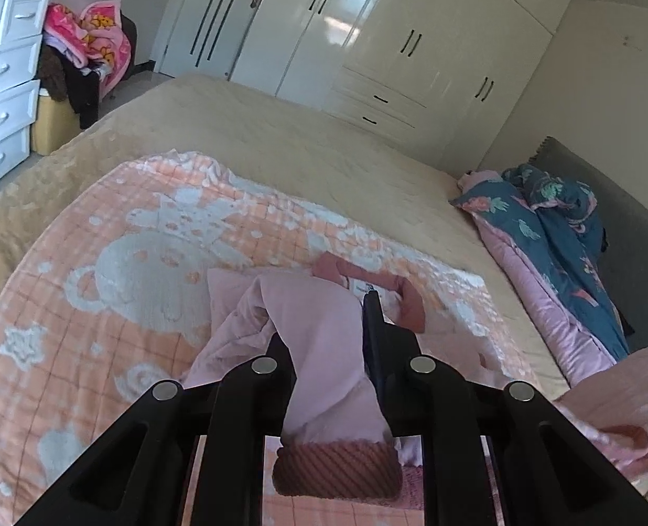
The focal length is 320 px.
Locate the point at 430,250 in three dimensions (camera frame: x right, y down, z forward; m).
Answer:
(0.319, -0.034, 0.939)

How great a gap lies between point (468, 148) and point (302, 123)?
2046 mm

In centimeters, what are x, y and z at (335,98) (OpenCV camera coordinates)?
(8.1, -133.3, 238.2)

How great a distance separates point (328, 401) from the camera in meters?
0.078

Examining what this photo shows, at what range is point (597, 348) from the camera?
691 millimetres

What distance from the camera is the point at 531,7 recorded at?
173.7 cm

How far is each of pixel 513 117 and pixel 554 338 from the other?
2556 millimetres

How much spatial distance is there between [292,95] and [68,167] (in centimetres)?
221.0

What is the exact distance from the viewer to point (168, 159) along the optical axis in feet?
2.003

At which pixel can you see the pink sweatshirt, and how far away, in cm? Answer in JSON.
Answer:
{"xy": [321, 327], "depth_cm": 10.1}

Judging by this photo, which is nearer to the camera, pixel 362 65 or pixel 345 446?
pixel 345 446

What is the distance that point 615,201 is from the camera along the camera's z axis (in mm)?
1245

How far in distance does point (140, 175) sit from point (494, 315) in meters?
0.946

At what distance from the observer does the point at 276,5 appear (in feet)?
6.058

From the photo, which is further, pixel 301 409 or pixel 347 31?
pixel 347 31

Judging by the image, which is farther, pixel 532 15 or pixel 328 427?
pixel 532 15

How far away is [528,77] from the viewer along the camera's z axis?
2206 millimetres

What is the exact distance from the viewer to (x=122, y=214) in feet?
1.593

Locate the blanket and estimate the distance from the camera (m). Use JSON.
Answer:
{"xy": [80, 311], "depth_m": 0.335}
